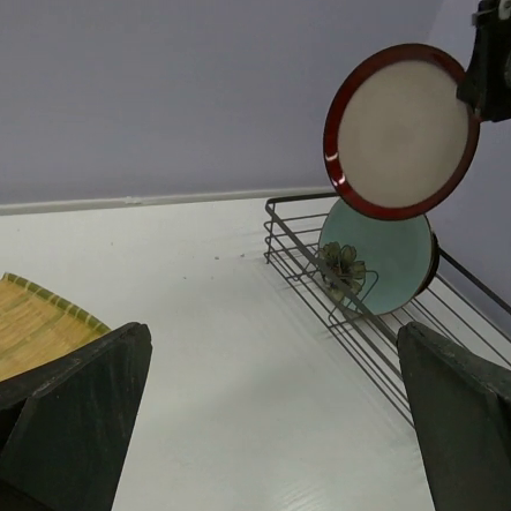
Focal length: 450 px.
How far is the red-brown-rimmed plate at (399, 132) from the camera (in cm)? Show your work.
Physical size ≈ 19.7 cm
Edge pixels: (376, 54), (422, 213)
Size in the image = sqrt((422 - 376)^2 + (213 - 54)^2) = 166 px
Distance from the camera = focal length * physical size / size in the image = 450 * 19.7 / 166 = 53.4 cm
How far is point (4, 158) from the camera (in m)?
0.62
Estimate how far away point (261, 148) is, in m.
0.87
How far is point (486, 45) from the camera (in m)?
0.37
